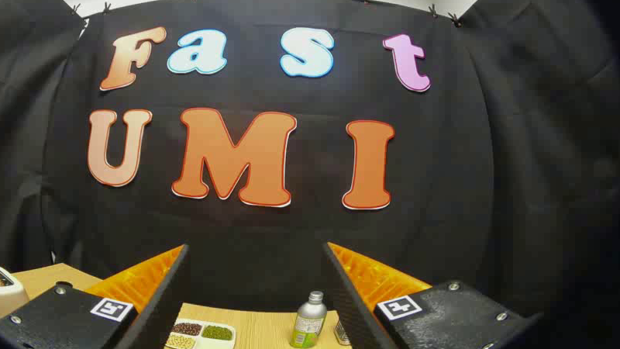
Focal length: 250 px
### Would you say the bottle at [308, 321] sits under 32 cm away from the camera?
no

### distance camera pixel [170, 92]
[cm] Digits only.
73.3

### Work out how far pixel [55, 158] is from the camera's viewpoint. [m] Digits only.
0.697

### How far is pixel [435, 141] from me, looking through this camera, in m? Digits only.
0.770

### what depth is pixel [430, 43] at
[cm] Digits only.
80.2

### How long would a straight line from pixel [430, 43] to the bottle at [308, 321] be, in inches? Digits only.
42.9

